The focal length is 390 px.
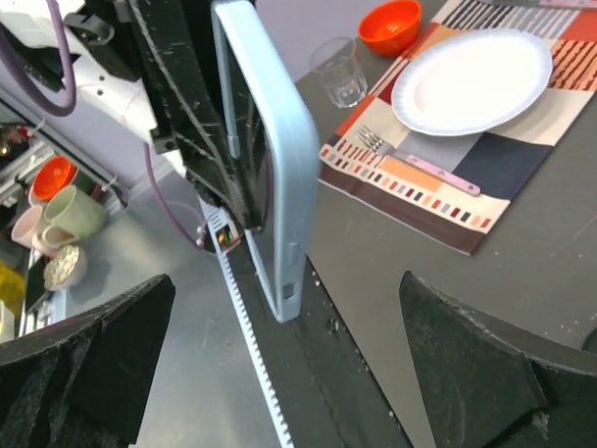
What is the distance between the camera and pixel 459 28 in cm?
65.7

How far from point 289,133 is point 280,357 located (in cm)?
43.2

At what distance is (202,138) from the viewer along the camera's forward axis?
0.221 m

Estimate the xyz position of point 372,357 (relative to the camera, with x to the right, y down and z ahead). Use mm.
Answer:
(84, 153, 439)

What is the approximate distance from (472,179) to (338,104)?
0.289m

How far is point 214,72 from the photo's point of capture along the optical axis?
21.3cm

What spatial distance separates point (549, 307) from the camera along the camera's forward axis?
386mm

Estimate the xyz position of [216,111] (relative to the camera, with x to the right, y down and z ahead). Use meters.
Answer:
(-0.042, -0.058, 0.197)

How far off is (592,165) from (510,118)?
0.347 feet

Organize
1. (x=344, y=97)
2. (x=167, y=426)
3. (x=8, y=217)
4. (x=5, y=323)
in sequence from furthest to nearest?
(x=5, y=323) > (x=8, y=217) > (x=344, y=97) > (x=167, y=426)

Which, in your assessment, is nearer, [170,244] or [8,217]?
[170,244]

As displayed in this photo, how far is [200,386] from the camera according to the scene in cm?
51.5

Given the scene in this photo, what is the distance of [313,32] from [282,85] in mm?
779

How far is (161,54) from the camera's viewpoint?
188 millimetres

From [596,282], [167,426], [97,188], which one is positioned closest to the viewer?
[596,282]

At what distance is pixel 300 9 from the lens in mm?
758

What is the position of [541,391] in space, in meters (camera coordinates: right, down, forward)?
(0.042, 0.029, 0.066)

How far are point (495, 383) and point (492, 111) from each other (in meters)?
0.523

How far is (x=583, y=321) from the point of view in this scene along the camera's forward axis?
1.204 ft

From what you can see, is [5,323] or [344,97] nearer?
[344,97]

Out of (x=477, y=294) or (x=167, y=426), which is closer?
(x=477, y=294)

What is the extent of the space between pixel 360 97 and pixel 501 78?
8.65 inches

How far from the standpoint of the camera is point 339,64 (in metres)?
0.618
